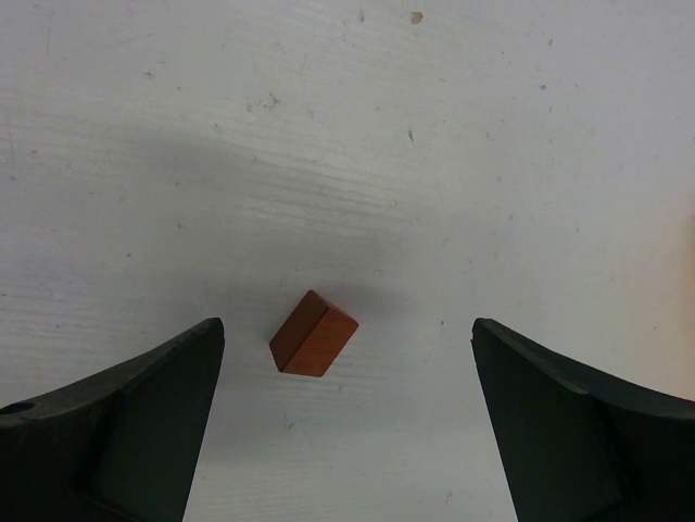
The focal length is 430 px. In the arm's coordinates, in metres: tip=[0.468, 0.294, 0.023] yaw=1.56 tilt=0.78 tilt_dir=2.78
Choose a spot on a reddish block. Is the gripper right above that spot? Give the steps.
Reddish block: at (313, 348)
Spot straight below the gripper: (336, 306)
Offset right in the image ≈ -0.009 m
Offset up in the image ≈ -0.017 m
Image right, in the arm's axes = (cos(yaw), sin(yaw)) = (cos(1.56), sin(1.56)) = (0.011, 1.000)
Image up, in the arm's axes = (-sin(yaw), cos(yaw)) = (-1.000, 0.011)
Move = offset right × image right + offset up × image up = -0.009 × (0.011, 1.000) + (-0.017) × (-1.000, 0.011) = (0.017, -0.009) m
Goal = tip + move = (0.468, 0.294) + (0.017, -0.009) = (0.485, 0.285) m
Distance to move = √(0.017² + (-0.009)²) = 0.019 m
Lined up (within 0.02 m)? 0.019 < 0.02, so yes
